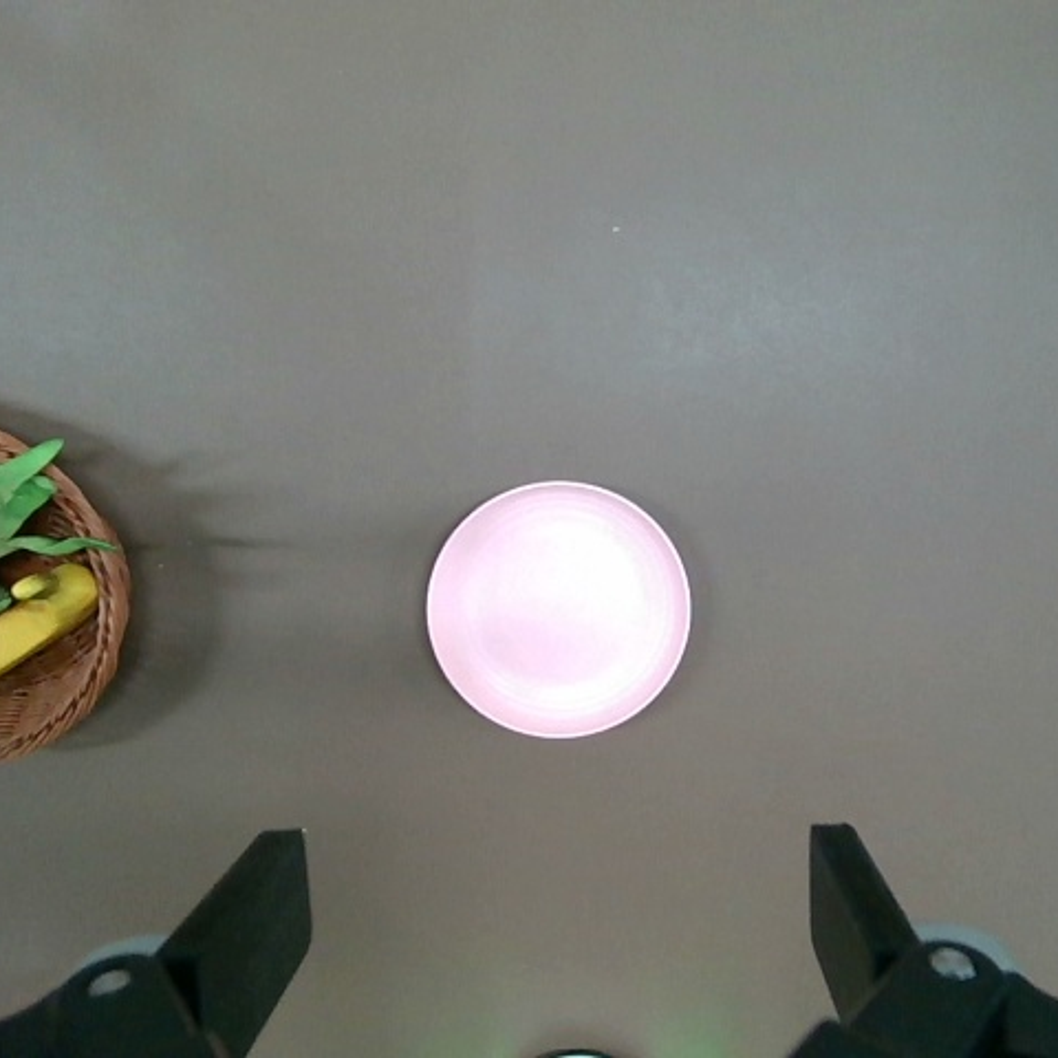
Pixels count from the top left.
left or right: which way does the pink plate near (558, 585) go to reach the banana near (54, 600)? left
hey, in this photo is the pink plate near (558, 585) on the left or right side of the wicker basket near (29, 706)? right
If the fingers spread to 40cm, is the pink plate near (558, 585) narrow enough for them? yes
